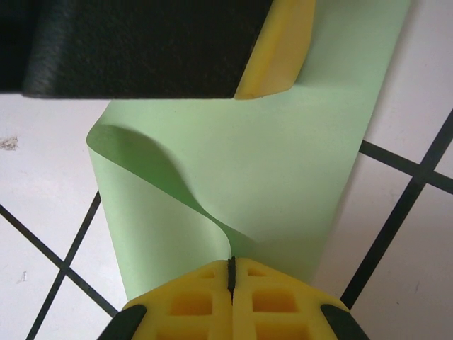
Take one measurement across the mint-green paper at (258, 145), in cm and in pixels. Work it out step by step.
True span ≈ 10.6 cm
Endpoints: (93, 163), (363, 135)
Span in pixels = √((363 − 93)² + (163 − 135)²) = 271 px
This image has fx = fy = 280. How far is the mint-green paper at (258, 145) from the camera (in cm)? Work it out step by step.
Distance from the camera = focal length × true span ÷ span in pixels = 280 × 10.6 ÷ 271 = 11.0 cm
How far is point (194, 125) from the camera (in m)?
0.106
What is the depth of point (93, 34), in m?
0.042
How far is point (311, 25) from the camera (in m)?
0.073
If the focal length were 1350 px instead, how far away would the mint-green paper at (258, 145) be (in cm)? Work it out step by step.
Distance from the camera = focal length × true span ÷ span in pixels = 1350 × 10.6 ÷ 271 = 52.8 cm
